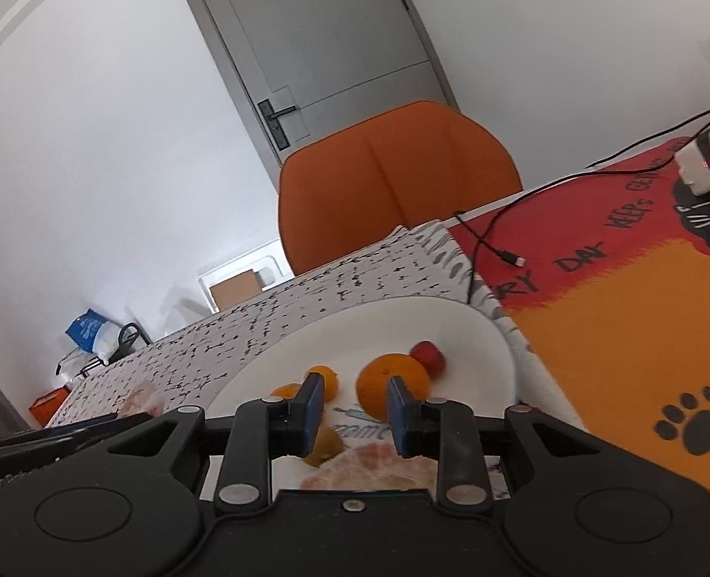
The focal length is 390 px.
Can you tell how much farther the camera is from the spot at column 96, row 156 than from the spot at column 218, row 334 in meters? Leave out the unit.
1.01
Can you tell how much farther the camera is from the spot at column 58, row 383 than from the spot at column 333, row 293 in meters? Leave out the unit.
1.49
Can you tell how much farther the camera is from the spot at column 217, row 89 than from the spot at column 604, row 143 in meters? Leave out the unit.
0.71
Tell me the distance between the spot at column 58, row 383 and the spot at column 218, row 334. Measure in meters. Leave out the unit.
2.34
